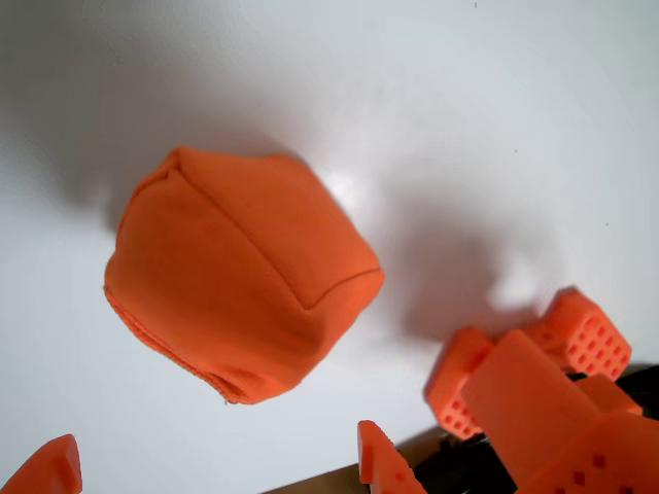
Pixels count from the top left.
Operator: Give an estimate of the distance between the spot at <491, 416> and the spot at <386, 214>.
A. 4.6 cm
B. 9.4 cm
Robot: B. 9.4 cm
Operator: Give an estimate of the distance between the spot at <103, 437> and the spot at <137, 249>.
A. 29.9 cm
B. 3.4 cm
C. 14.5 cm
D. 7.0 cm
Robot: C. 14.5 cm
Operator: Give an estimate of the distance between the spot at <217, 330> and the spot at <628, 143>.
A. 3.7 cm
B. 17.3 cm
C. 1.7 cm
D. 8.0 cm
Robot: B. 17.3 cm
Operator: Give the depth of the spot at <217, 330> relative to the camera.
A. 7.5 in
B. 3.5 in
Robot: B. 3.5 in
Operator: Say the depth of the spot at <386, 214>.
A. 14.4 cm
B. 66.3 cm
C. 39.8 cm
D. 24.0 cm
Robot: A. 14.4 cm
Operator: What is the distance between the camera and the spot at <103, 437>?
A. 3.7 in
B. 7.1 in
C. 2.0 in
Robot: B. 7.1 in
